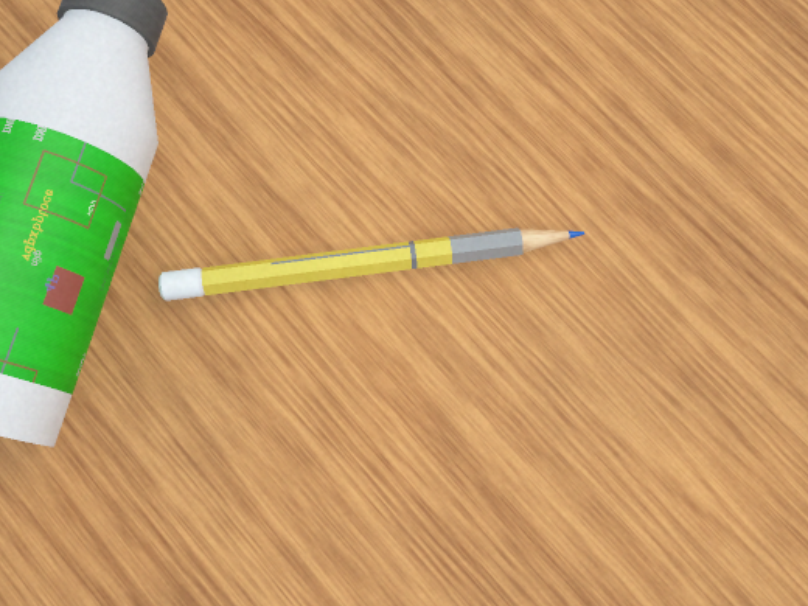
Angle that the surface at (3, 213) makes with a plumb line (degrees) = 83
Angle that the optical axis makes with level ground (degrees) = 78
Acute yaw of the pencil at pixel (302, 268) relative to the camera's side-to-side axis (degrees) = 8
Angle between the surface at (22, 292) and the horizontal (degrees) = 31
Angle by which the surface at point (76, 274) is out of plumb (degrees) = 30
